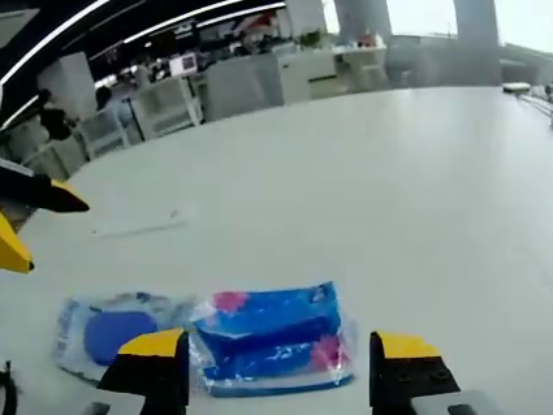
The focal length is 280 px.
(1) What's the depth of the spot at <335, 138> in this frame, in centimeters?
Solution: 58 cm
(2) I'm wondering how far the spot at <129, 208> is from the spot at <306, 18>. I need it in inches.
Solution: 219 in
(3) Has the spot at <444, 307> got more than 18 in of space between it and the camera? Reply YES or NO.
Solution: NO
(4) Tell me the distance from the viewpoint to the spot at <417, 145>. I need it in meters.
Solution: 0.48 m
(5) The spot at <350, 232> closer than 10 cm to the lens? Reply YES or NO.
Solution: NO
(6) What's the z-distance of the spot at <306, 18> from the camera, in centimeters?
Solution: 453 cm
